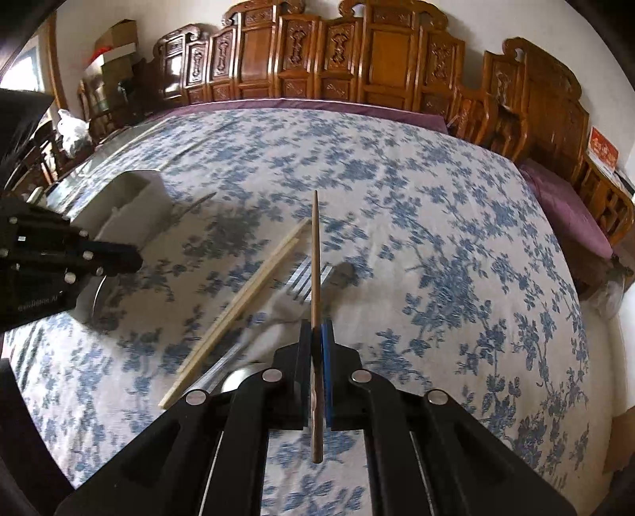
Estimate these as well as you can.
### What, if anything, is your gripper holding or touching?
The gripper is holding a thin brown stick that looks like a chopstick between its jaws.

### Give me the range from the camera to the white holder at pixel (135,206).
Approx. 212 millimetres

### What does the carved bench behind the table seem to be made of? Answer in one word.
Wood

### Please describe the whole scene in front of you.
A table covered with a white cloth in a blue floral pattern fills most of the view, with a fork, thin sticks and a pale container on it. Carved seating with purple cushions stands around the far side. Black gripper parts are visible in the foreground, and another dark device reaches in from the left.

